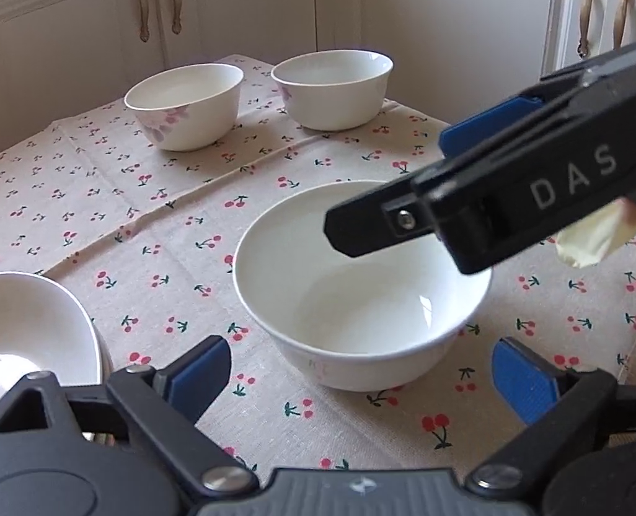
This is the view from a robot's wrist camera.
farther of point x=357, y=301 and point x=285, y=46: point x=285, y=46
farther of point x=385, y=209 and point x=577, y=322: point x=577, y=322
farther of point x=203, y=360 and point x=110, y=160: point x=110, y=160
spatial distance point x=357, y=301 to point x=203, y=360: 11.6 centimeters
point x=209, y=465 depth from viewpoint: 6.5 centimeters
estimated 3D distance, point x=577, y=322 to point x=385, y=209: 15.0 centimeters
